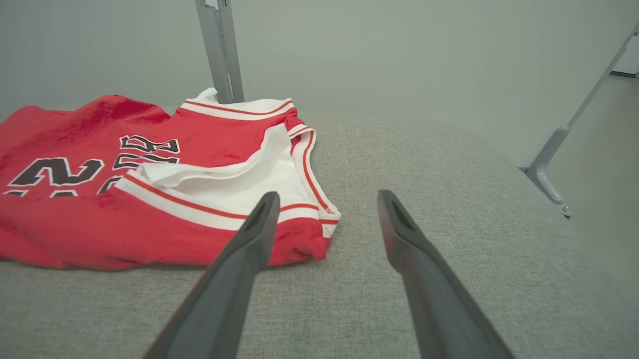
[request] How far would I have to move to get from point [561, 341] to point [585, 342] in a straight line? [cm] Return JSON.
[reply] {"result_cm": 1.9}
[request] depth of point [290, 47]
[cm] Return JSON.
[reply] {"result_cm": 59.8}
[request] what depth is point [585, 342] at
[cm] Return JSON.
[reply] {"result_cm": 15.3}
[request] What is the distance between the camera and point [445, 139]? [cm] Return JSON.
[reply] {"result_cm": 35.0}
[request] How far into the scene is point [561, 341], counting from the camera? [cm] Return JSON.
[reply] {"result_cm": 15.3}
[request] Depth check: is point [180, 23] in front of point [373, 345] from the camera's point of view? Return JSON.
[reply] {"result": false}
